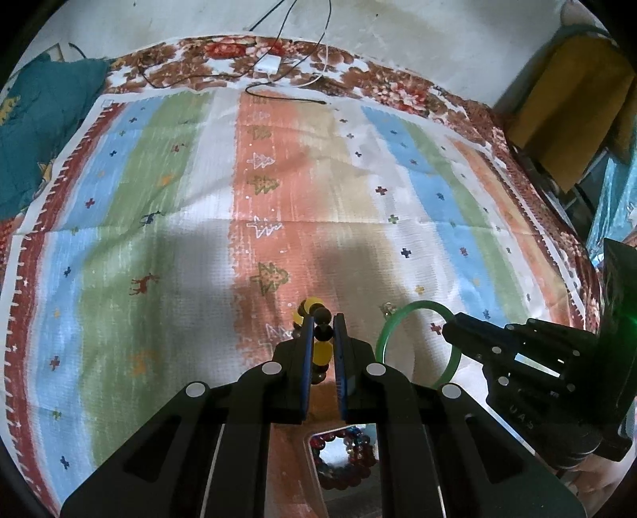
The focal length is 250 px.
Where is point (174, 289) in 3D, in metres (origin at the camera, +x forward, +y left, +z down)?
(0.219, 0.153, 0.026)

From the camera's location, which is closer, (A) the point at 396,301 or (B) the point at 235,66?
(A) the point at 396,301

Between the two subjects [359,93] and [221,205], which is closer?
[221,205]

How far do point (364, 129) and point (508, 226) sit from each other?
0.447m

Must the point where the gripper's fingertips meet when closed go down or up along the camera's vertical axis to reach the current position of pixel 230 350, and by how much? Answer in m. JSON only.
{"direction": "down", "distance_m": 0.046}

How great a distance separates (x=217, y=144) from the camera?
1.113ft

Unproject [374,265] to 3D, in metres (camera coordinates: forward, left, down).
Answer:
(0.311, -0.066, 0.002)

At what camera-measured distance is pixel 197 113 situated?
1.215 feet

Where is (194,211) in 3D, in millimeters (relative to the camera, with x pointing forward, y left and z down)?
(263, 155, -63)

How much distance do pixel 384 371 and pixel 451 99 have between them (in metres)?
1.189

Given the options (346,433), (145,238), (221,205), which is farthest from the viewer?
(221,205)

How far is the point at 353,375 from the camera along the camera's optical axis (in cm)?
7.9

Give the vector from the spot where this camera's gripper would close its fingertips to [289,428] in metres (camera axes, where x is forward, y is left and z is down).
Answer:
(0.057, 0.031, 0.118)

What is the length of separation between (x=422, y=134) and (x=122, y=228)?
2.389 ft

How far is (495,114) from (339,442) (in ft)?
4.620

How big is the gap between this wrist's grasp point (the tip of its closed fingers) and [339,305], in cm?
14.0

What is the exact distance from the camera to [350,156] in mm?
425

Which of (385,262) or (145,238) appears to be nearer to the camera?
(145,238)

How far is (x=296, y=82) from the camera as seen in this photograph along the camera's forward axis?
0.538 metres

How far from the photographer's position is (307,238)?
30.0 centimetres

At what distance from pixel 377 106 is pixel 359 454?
0.777 meters

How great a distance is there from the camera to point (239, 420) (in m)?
0.053

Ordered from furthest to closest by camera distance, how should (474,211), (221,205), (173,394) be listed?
(474,211)
(221,205)
(173,394)

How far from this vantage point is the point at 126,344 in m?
0.172

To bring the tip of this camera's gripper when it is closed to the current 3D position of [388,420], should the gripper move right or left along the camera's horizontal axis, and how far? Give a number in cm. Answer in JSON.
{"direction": "right", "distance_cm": 1.8}

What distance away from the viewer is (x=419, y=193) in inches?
16.19

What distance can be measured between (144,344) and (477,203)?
26.32 inches
